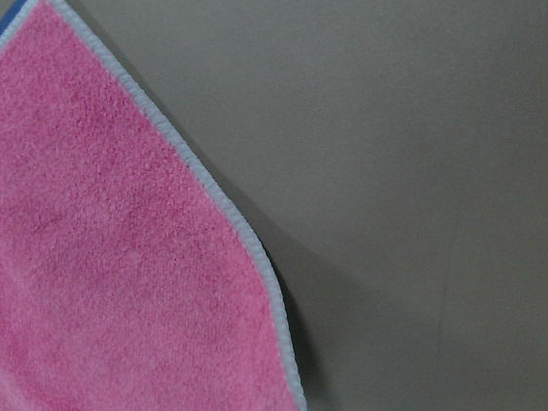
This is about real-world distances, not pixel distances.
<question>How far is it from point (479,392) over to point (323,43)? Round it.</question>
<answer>0.15 m</answer>
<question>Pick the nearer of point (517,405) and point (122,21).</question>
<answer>point (517,405)</answer>
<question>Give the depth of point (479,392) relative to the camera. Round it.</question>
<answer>0.18 m</answer>
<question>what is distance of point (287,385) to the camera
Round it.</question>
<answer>0.18 m</answer>
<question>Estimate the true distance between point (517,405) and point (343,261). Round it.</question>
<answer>0.09 m</answer>
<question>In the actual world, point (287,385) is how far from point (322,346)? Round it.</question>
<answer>0.03 m</answer>
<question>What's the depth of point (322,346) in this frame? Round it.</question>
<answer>0.19 m</answer>
